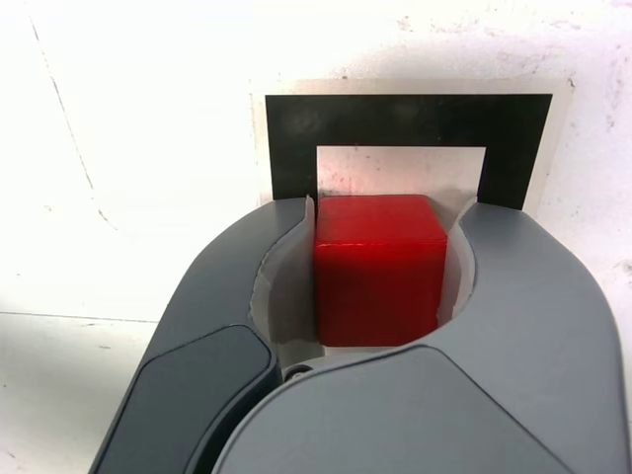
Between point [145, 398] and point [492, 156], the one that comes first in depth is point [145, 398].
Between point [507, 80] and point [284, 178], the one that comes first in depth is point [507, 80].
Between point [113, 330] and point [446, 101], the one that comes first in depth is point [446, 101].
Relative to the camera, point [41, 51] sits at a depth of 14 cm.
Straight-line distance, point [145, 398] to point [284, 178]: 10 cm.
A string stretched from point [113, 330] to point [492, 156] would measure 20 cm.
